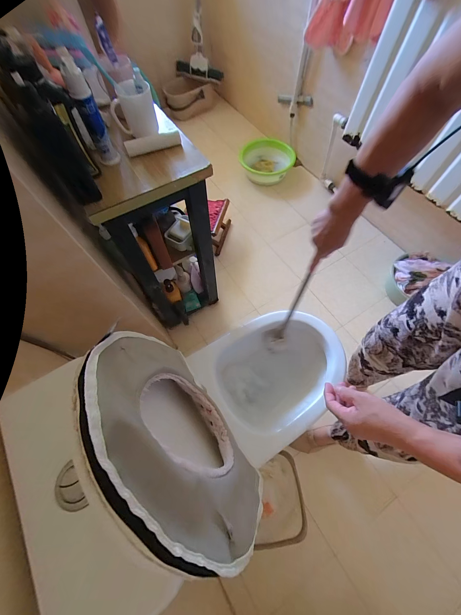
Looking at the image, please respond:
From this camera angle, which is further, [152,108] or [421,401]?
[152,108]

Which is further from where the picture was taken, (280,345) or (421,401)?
(280,345)

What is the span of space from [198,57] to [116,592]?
2.44 m

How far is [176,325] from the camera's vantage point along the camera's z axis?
111.5 cm

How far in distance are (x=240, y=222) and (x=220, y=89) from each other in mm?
1069

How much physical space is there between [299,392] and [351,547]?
24.28 inches

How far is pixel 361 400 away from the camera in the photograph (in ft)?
1.18

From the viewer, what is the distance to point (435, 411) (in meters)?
0.46

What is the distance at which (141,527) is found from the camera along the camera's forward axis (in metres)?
0.19

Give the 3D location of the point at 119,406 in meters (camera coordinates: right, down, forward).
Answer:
(-0.114, 0.101, 0.244)

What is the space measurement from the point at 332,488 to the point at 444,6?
1641mm

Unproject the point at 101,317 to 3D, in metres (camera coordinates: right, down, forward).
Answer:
(-0.414, 0.033, 0.766)

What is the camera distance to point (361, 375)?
0.84 meters

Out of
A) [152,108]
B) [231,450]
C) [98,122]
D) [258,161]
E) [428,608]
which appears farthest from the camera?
[258,161]

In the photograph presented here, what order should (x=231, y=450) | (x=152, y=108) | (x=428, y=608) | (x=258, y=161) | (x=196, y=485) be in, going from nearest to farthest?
(x=196, y=485) → (x=231, y=450) → (x=152, y=108) → (x=428, y=608) → (x=258, y=161)

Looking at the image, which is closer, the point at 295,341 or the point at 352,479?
the point at 295,341

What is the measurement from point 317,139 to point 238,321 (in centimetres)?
118.9

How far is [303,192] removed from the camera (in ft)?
4.84

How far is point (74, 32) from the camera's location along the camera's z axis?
0.57 m

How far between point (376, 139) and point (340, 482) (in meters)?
1.11

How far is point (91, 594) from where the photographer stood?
271 mm

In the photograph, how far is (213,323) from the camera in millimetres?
1161

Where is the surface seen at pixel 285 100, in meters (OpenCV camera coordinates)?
(0.320, -1.207, 1.395)
